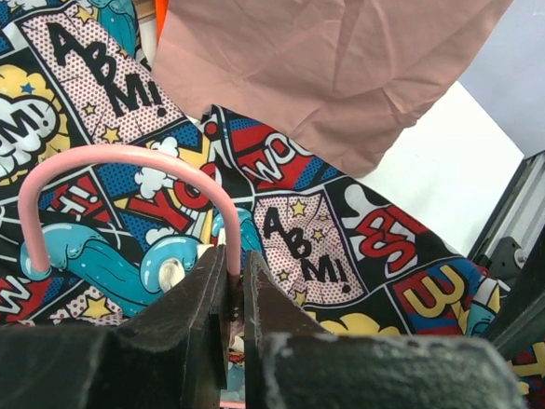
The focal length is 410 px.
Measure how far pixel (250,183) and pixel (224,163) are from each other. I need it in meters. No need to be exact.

That's roughly 0.03 meters.

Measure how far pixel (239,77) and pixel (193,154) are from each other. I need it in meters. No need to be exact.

That's roughly 0.11 meters.

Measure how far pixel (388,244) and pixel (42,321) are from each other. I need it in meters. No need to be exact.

That's roughly 0.31 meters.

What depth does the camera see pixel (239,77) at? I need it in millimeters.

Approximately 438 millimeters.

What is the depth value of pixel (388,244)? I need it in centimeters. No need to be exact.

Around 40 centimeters.

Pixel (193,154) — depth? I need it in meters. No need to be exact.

Roughly 0.39 meters from the viewpoint.

